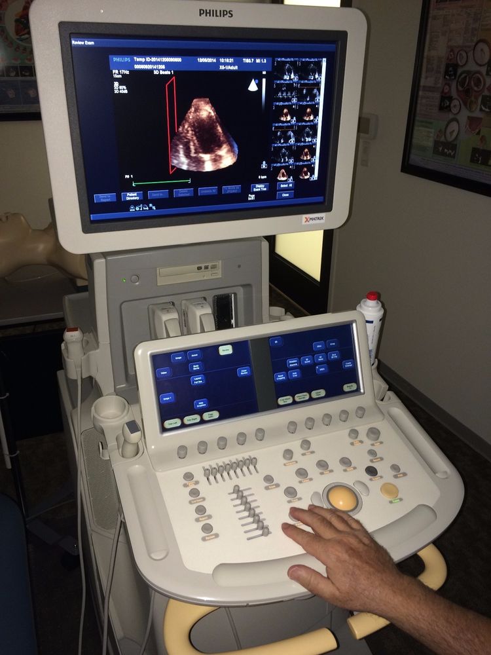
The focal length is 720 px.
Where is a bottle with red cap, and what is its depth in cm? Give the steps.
Position in the image: (372, 320)
Edge pixels: (370, 291), (372, 363)
Apparent span = √((372 − 370)² + (363 − 291)²) = 72 px
True span ≈ 13.8 cm
Distance = focal length × true span / apparent span = 720 × 13.8 / 72 = 138.0 cm
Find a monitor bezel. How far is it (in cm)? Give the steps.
Position in the image: (196, 36)
Edge pixels: (71, 122), (340, 114)
Apparent span = √((340 − 71)² + (122 − 114)²) = 269 px
True span ≈ 44.8 cm
Distance = focal length × true span / apparent span = 720 × 44.8 / 269 = 119.9 cm
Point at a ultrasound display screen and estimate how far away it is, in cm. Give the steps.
Position in the image: (201, 126)
Edge pixels: (76, 126), (335, 124)
Apparent span = √((335 − 76)² + (126 − 124)²) = 259 px
True span ≈ 43.8 cm
Distance = focal length × true span / apparent span = 720 × 43.8 / 259 = 121.8 cm
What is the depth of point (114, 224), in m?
1.215
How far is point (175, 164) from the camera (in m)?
1.222
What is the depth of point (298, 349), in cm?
124.2
